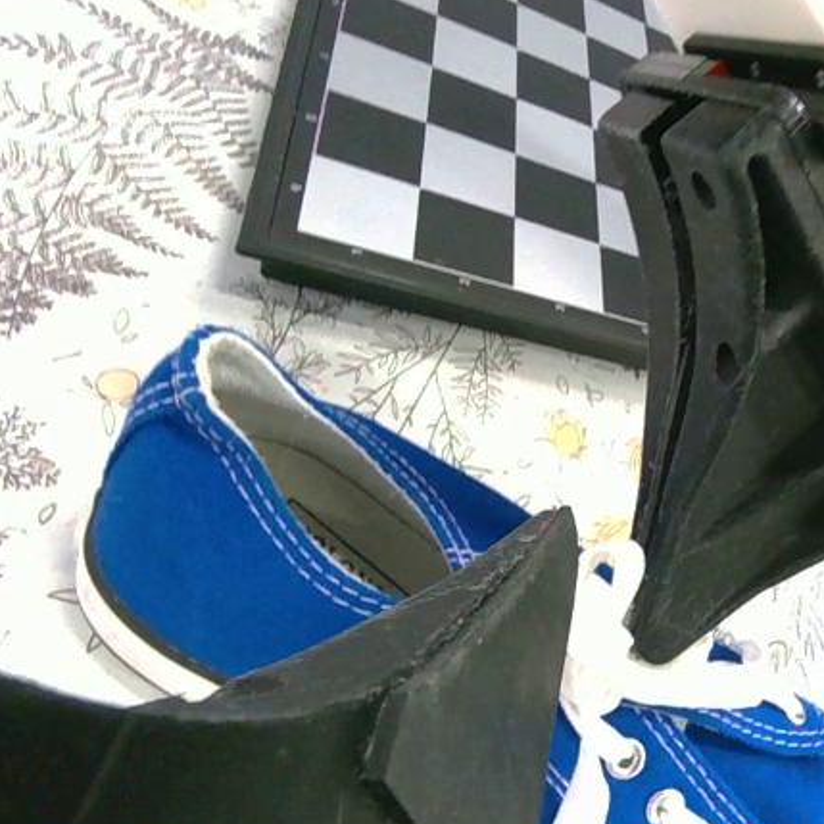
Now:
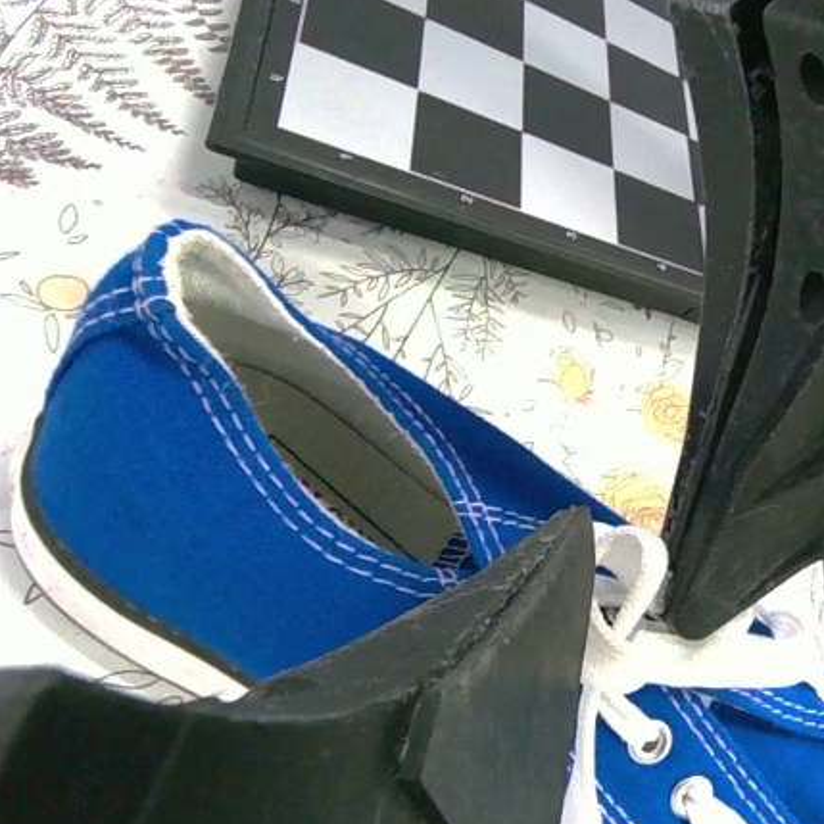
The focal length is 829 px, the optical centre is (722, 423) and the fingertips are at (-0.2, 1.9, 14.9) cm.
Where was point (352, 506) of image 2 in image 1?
[363, 558]
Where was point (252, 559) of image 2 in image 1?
[272, 605]
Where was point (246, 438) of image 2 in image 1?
[266, 502]
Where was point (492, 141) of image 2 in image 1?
[487, 228]
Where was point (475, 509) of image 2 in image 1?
[464, 556]
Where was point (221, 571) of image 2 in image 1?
[247, 616]
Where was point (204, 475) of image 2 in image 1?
[232, 534]
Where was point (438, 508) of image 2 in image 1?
[435, 556]
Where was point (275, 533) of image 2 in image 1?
[291, 581]
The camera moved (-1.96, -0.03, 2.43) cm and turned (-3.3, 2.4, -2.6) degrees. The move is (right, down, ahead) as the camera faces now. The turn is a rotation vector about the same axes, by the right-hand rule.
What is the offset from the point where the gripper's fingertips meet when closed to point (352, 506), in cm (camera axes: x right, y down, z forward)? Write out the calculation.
Same point in image 1: (363, 558)
Lens distortion: small
With the camera's turn undone = (363, 558) rotated by (3.3, -2.4, 2.6) degrees = (319, 494)
Disparity in x = 319 − 352 = -33 px
Pixels from centre = 319 − 722 = -403 px
Depth = (focal length × move right − pixels from centre × move ahead) / disparity = (829 × (-1.96) − (-403) × 2.43) / (-33) = (-1624.84 − (-979.29)) / (-33) = -645.55 / (-33) = 19.6 cm
Right of the camera = (x − centre x) × depth / focal length = (352 − 722) × 19.6 / 829 = -8.7 cm
Down from the camera = (y − centre y) × depth / focal length = (506 − 423) × 19.6 / 829 = 2.0 cm
Offset = (right, down, depth) − fingertips = (-8.7, 2.0, 19.6) − (-0.2, 1.9, 14.9) = (-8.5, 0.1, 4.7) cm
Is that point where the fingertips would close? no
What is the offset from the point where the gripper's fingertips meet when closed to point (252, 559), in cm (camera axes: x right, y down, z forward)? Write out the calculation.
Same point in image 1: (272, 605)
Lens distortion: small
With the camera's turn undone = (272, 605) rotated by (3.3, -2.4, 2.6) degrees = (224, 538)
Disparity in x = 224 − 252 = -28 px
Pixels from centre = 224 − 722 = -498 px
Depth = (focal length × move right − pixels from centre × move ahead) / disparity = (829 × (-1.96) − (-498) × 2.43) / (-28) = (-1624.84 − (-1210.14)) / (-28) = -414.7 / (-28) = 14.8 cm
Right of the camera = (x − centre x) × depth / focal length = (252 − 722) × 14.8 / 829 = -8.4 cm
Down from the camera = (y − centre y) × depth / focal length = (559 − 423) × 14.8 / 829 = 2.4 cm
Offset = (right, down, depth) − fingertips = (-8.4, 2.4, 14.8) − (-0.2, 1.9, 14.9) = (-8.2, 0.5, -0.1) cm
Is that point where the fingertips would close? no
